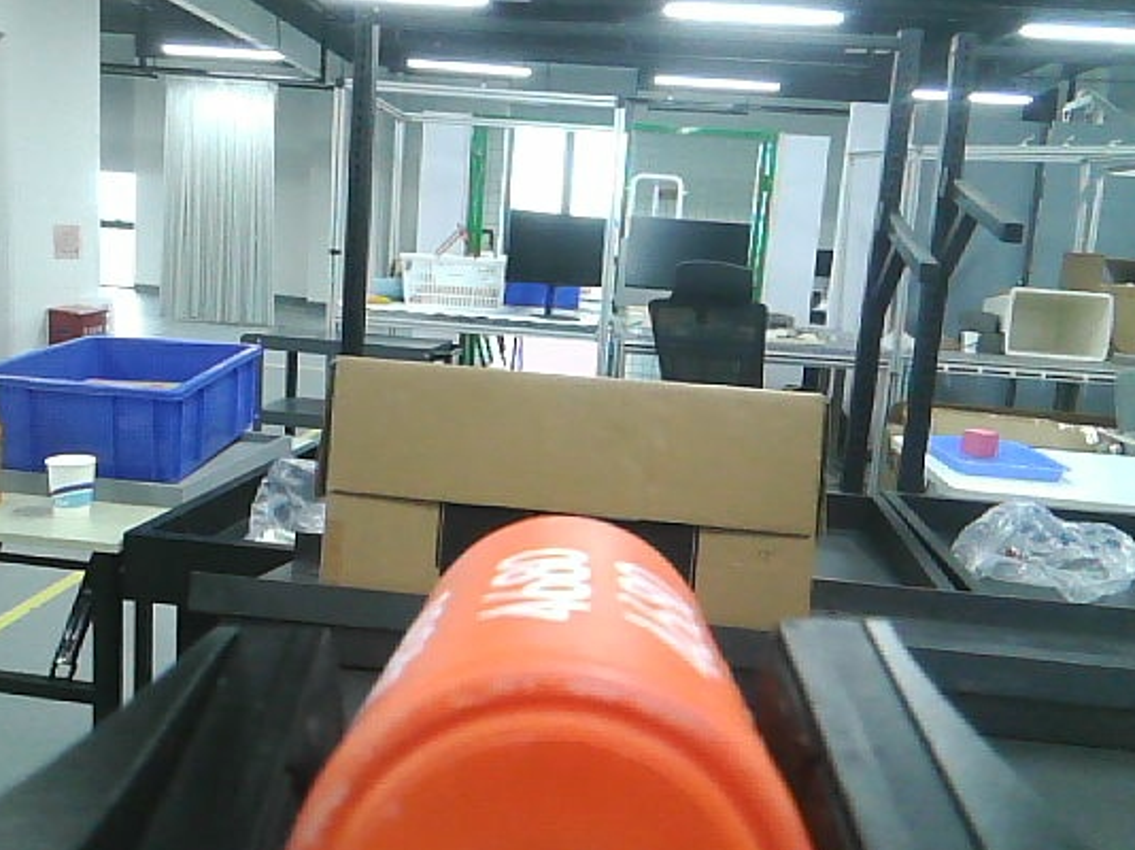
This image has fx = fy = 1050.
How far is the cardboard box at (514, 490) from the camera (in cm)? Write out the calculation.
Physical span ≈ 44.8 cm
Edges: (327, 477), (819, 513)
Span in the image = √((819 − 327)² + (513 − 477)²) = 493 px
Distance from the camera = focal length × physical span / span in the image = 1050 × 44.8 / 493 = 95.4 cm
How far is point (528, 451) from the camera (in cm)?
95.8
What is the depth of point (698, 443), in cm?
95.0
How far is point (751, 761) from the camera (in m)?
0.079
